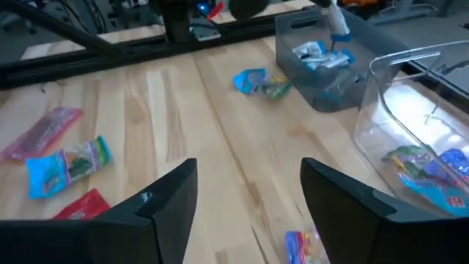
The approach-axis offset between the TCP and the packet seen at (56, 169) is 0.17 meters.
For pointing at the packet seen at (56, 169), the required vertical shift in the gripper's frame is down.
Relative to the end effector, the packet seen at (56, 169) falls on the left.
